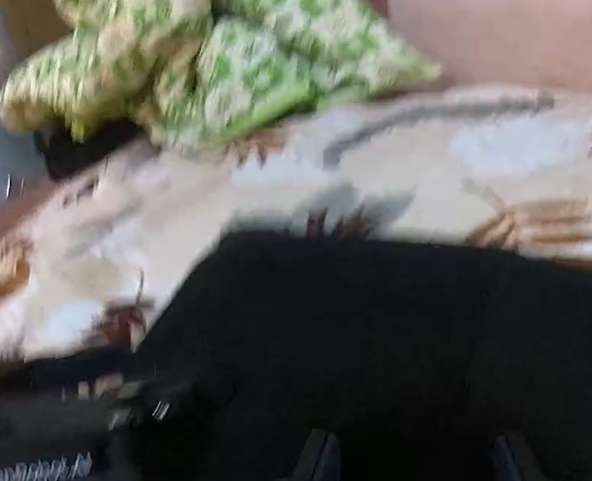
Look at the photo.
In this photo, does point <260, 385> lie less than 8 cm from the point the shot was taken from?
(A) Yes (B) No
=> B
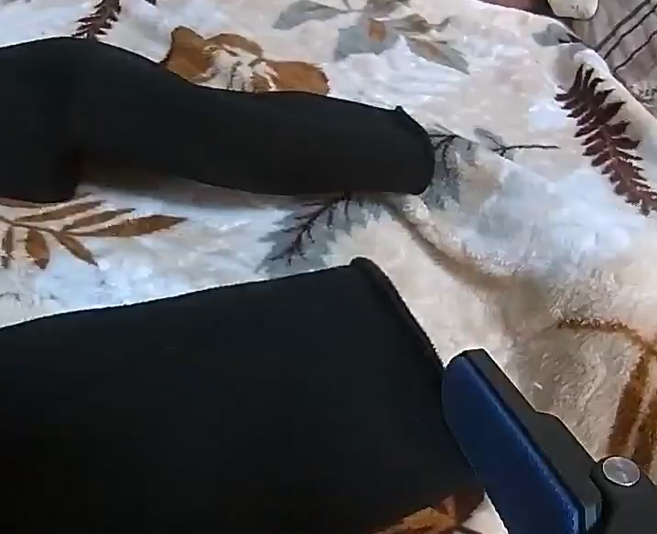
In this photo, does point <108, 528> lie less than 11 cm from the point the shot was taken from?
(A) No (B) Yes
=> A
